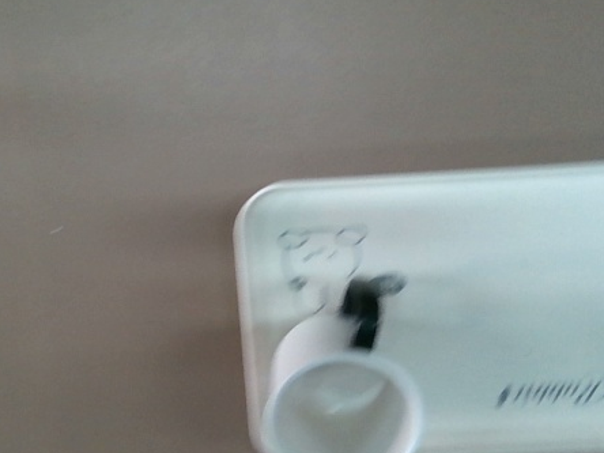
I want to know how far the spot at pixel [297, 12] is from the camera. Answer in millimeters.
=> The camera is separated from the spot at pixel [297, 12] by 352mm.
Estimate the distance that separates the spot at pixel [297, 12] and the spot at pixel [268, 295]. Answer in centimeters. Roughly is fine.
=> The vector from the spot at pixel [297, 12] to the spot at pixel [268, 295] has a length of 19cm.
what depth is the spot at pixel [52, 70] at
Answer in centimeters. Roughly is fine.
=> From the viewpoint of this photo, the spot at pixel [52, 70] is 35cm away.
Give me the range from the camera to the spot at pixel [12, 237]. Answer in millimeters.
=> Along the camera's viewing axis, the spot at pixel [12, 237] is 367mm out.
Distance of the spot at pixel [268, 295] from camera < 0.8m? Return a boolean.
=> True
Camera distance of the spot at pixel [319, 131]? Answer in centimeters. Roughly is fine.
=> In camera coordinates, the spot at pixel [319, 131] has a depth of 37cm.
